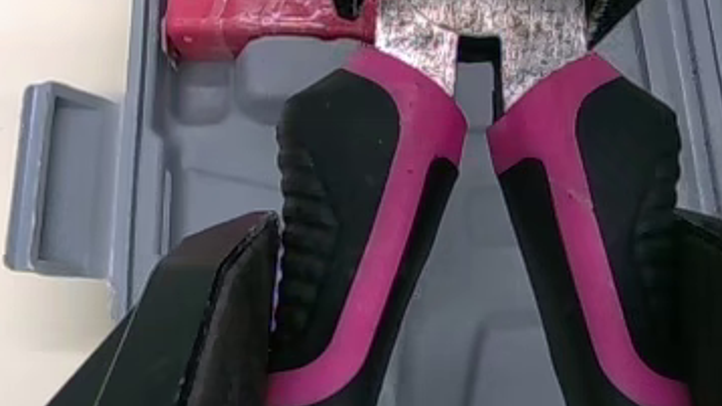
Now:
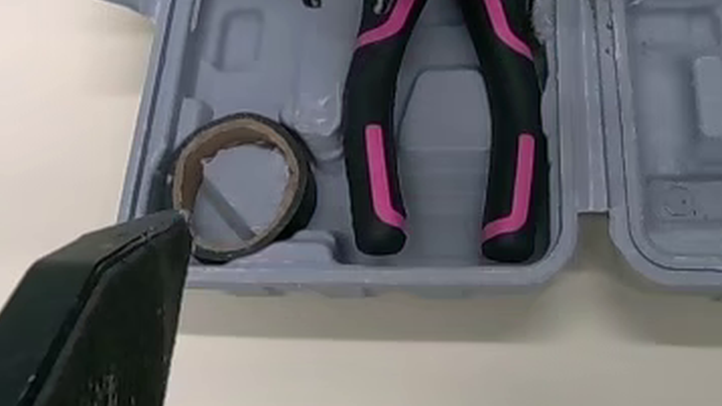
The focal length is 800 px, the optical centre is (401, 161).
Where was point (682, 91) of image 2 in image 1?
out of view
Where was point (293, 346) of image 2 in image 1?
out of view
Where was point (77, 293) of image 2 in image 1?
on the gripper
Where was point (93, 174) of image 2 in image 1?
out of view
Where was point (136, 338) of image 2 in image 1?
on the gripper
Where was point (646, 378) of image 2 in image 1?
out of view
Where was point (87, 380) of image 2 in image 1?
on the gripper
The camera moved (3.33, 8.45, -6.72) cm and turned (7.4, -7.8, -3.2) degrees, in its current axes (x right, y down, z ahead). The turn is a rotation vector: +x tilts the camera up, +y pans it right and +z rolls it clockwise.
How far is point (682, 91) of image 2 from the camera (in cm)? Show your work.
Match in image 1: out of view, so can't triangulate
Estimated depth ≈ 21.3 cm
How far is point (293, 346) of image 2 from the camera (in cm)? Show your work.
Match in image 1: out of view, so can't triangulate
Estimated depth ≈ 21.2 cm
